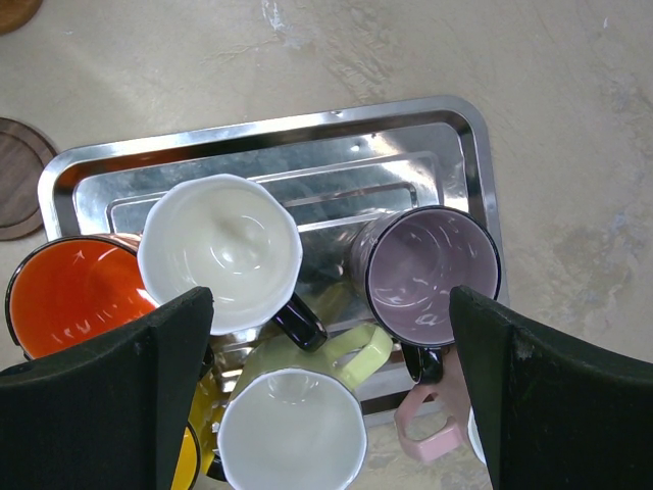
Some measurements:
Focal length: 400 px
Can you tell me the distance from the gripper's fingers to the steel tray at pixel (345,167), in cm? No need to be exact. About 20 cm.
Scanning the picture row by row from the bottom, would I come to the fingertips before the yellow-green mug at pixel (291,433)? No.
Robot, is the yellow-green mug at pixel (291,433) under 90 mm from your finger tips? no
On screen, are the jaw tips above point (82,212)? No.
